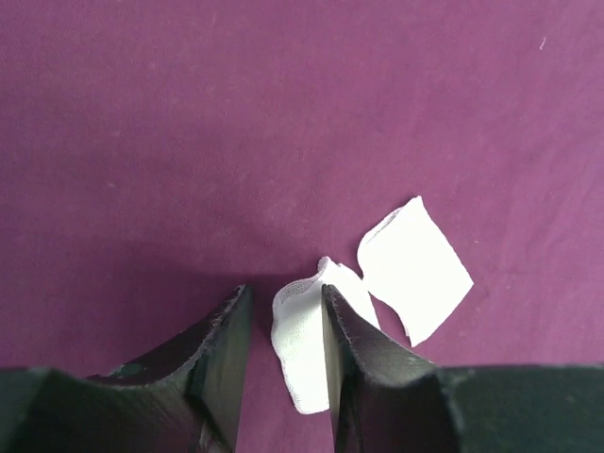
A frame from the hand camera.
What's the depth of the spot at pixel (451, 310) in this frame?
19.7 cm

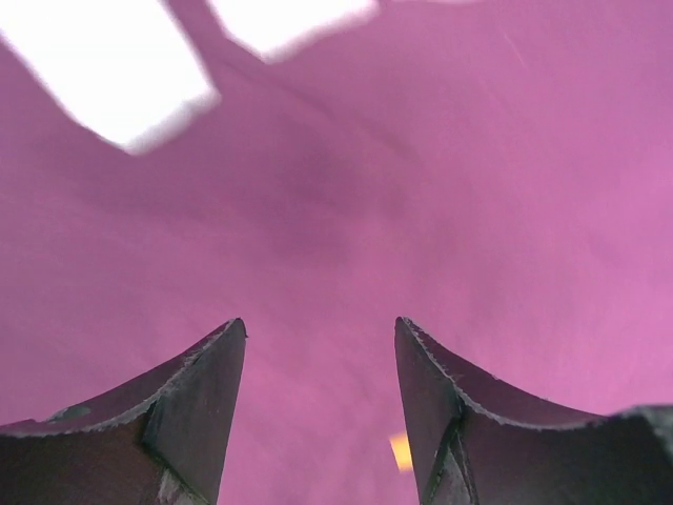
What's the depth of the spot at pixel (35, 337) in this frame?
20.7 cm

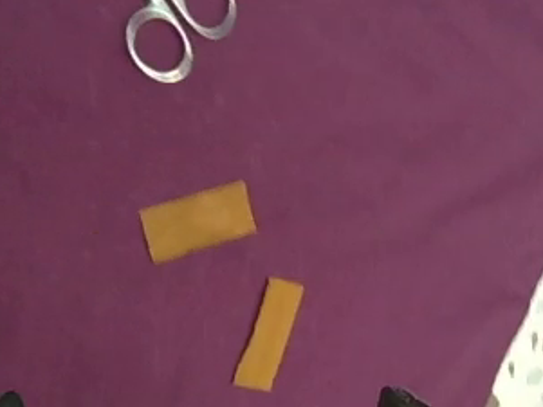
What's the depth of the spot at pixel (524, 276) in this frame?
47.4 cm

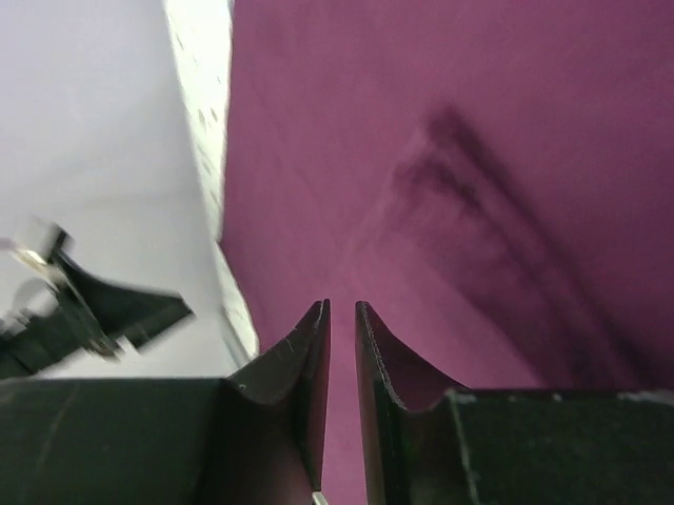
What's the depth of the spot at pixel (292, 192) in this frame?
26.9 cm

